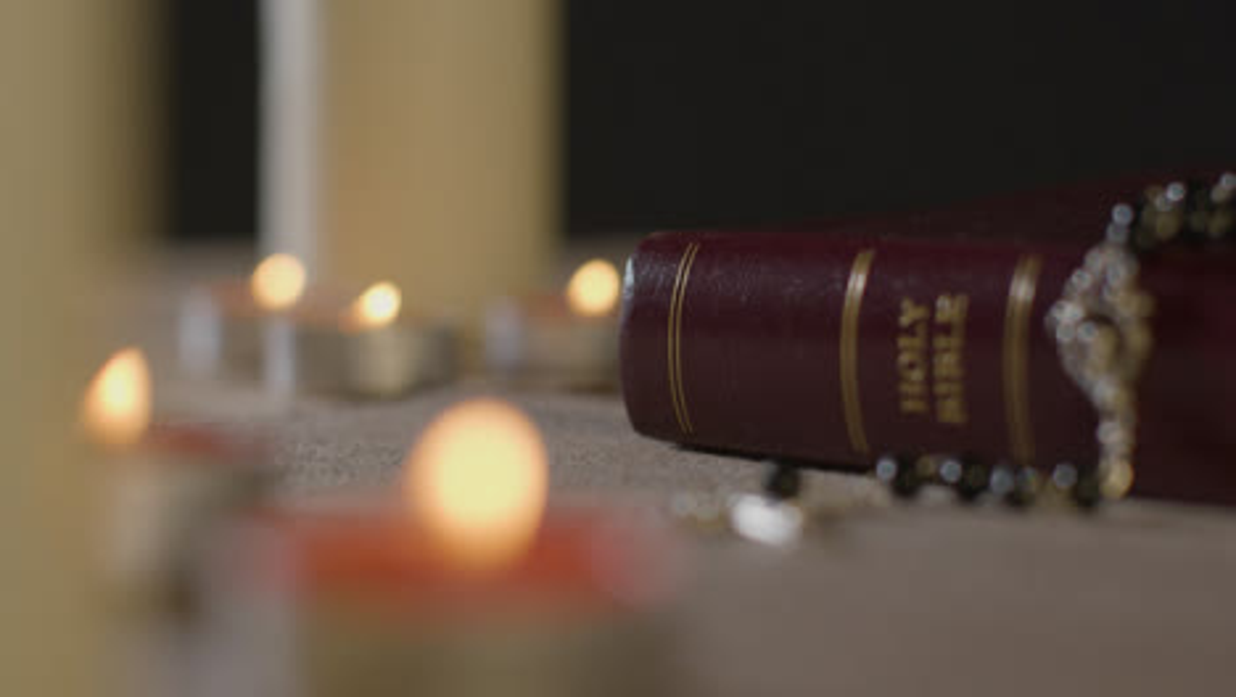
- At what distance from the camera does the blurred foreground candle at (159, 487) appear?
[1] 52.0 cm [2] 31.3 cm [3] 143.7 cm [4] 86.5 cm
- [2]
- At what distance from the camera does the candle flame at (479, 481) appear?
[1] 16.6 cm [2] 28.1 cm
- [2]
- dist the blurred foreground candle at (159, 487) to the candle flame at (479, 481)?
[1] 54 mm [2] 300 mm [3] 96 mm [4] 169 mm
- [1]
